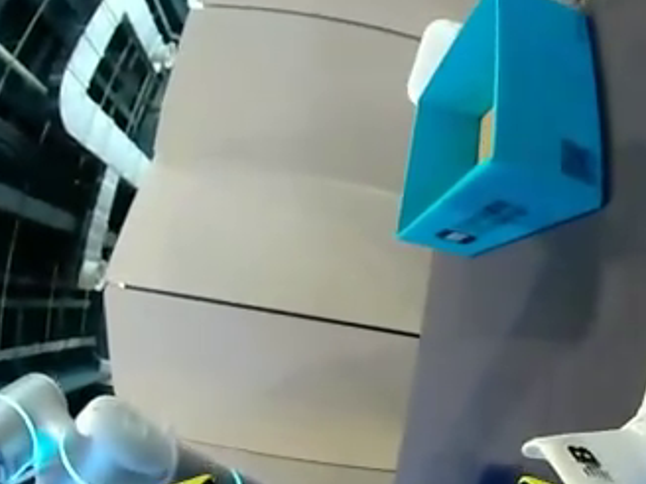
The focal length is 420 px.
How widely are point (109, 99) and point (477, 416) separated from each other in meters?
7.445

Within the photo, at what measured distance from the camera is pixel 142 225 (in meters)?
1.704

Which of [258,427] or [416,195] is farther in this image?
[258,427]

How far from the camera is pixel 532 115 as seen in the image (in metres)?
0.376

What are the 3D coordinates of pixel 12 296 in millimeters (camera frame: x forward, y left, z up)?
(5085, 4825, -498)

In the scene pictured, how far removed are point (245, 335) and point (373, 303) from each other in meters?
0.540

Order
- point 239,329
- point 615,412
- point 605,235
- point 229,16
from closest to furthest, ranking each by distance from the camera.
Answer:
point 615,412, point 605,235, point 239,329, point 229,16

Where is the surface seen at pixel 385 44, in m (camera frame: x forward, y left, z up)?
(1.814, -0.263, 0.962)

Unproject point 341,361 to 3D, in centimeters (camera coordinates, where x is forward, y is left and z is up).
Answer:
(166.0, -7.5, -49.0)

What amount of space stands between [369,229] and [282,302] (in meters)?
0.486

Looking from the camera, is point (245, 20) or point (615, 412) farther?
point (245, 20)

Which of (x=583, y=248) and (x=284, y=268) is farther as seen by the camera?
(x=284, y=268)

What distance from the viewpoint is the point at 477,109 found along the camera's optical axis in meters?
0.735

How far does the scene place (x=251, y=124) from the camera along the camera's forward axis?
184.9 centimetres

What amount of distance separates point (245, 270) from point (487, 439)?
1.307 m

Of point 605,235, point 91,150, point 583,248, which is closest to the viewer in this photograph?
point 605,235

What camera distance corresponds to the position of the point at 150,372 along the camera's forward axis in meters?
1.676

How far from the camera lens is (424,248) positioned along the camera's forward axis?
5.832ft

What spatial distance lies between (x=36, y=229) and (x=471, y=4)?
250.20 inches

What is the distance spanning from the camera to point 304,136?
185.8 centimetres

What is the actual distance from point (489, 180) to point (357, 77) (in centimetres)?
160.1

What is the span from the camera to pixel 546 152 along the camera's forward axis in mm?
369

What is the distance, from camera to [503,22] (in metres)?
0.402
